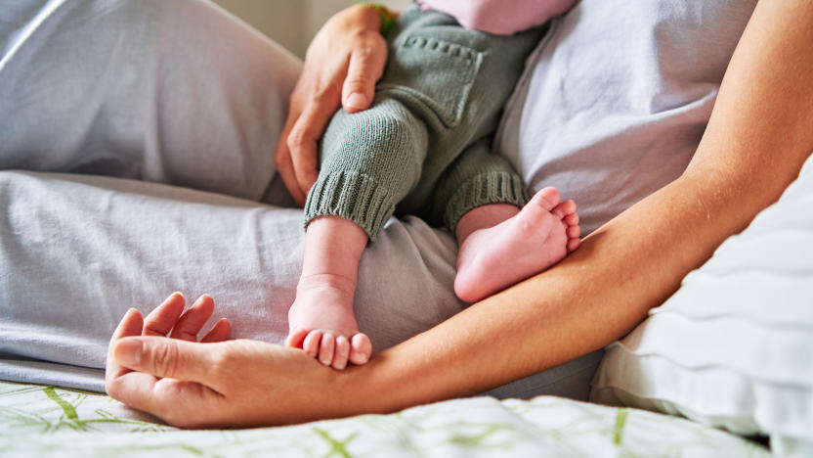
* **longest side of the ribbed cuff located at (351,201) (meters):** 0.055
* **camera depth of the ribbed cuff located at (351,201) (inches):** 16.0
